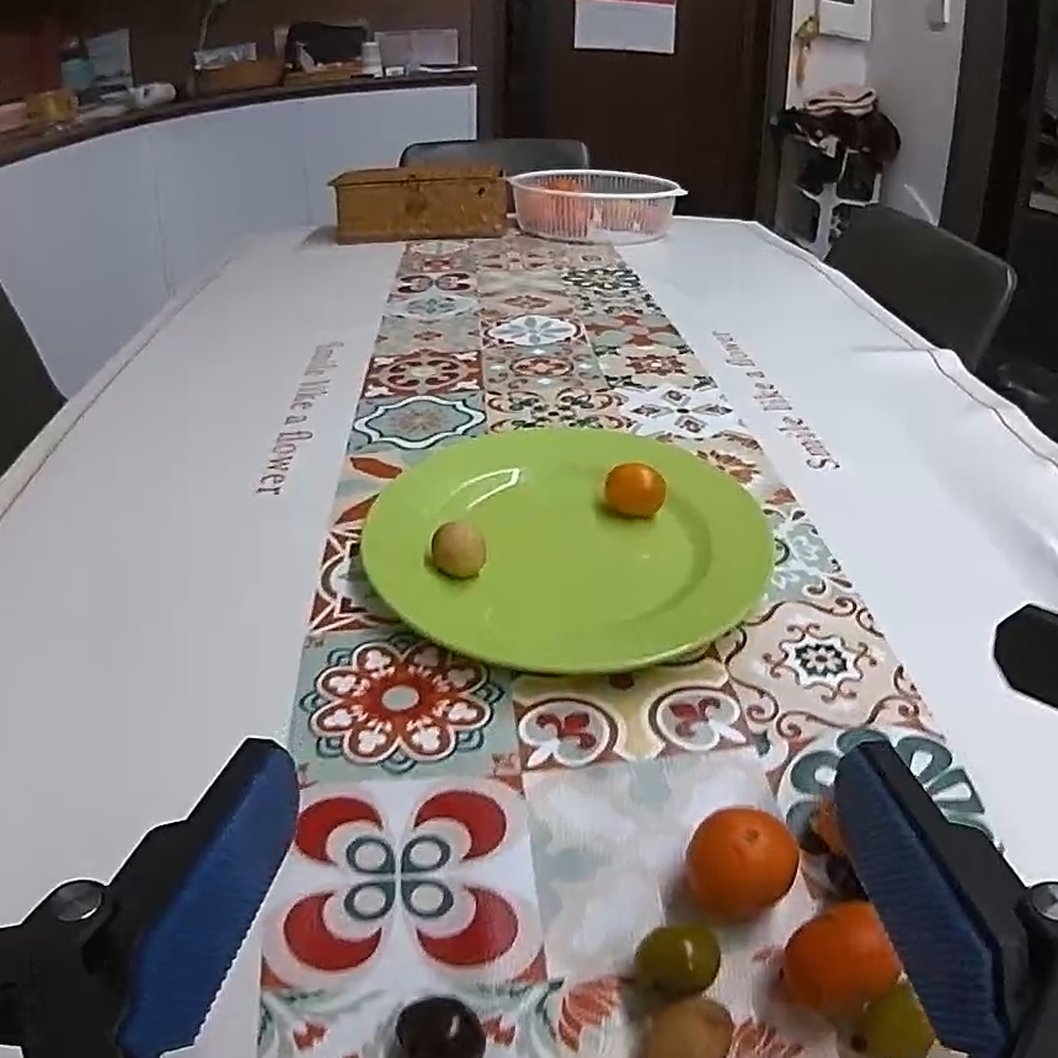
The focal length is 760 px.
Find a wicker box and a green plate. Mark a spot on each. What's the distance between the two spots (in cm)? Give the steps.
Wicker box: at (417, 202), depth ≈ 98.9 cm
Green plate: at (575, 625), depth ≈ 35.6 cm
Offset in the image plane ≈ 56.7 cm
Depth offset = 98.9 − 35.6 = 63.3 cm
Distance = √(offset in the image plane² + depth offset²) = √(56.7² + 63.3²) = 85.0 cm
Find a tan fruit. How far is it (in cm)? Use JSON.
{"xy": [690, 1037], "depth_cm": 18.2}
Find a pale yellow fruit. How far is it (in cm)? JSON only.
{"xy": [458, 551], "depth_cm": 37.7}
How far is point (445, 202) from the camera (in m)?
0.994
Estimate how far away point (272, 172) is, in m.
1.722
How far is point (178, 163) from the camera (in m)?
1.645
